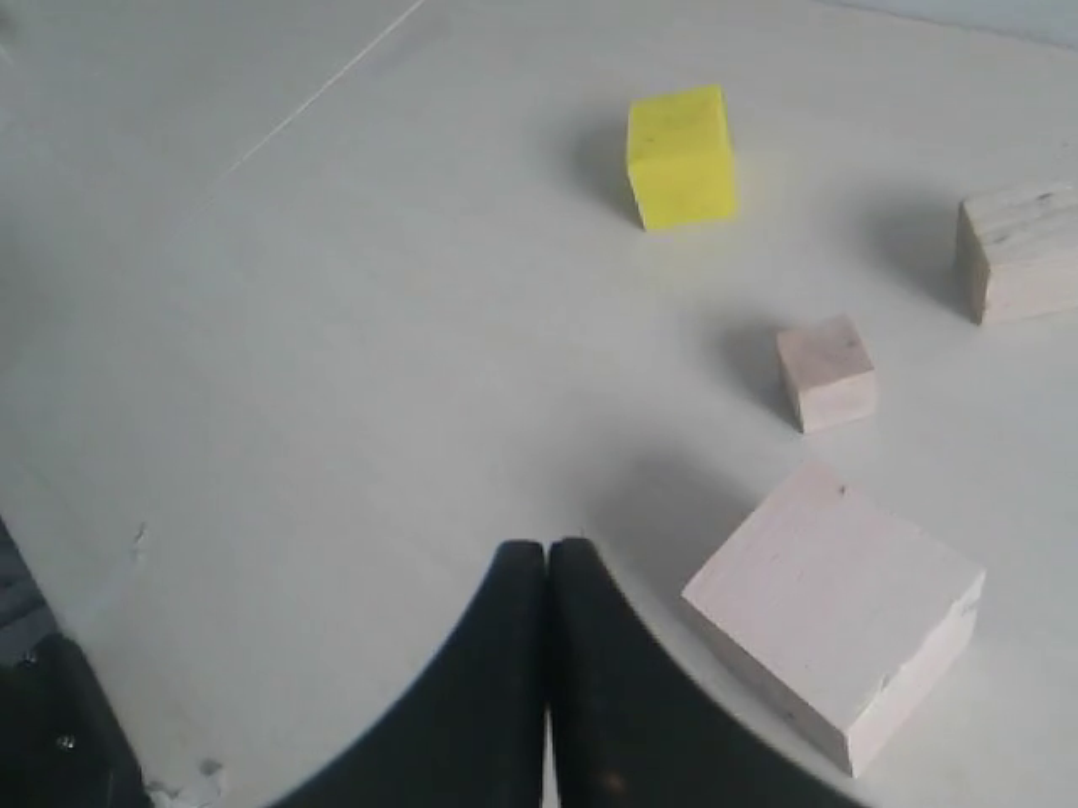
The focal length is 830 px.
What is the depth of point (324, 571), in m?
0.501
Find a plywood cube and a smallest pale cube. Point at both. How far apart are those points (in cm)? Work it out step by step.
Plywood cube: at (1019, 253), depth ≈ 41.3 cm
Smallest pale cube: at (826, 376), depth ≈ 41.8 cm
Difference across the image ≈ 11.1 cm
Depth difference = 41.8 − 41.3 = 0.5 cm
Distance = √(difference across the image² + depth difference²) = √(11.1² + 0.5²) = 11.1 cm
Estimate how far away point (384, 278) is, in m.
0.639
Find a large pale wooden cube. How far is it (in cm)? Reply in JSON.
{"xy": [834, 615], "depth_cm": 31.4}
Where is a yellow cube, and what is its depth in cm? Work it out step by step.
Location: (683, 155)
Edges: (670, 95), (688, 222)
Span in the image = √((688 − 670)² + (222 − 95)²) = 128 px
Physical span ≈ 8.4 cm
Depth = focal length × physical span ÷ span in the image = 830 × 8.4 ÷ 128 = 54.5 cm
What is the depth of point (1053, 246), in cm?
40.9
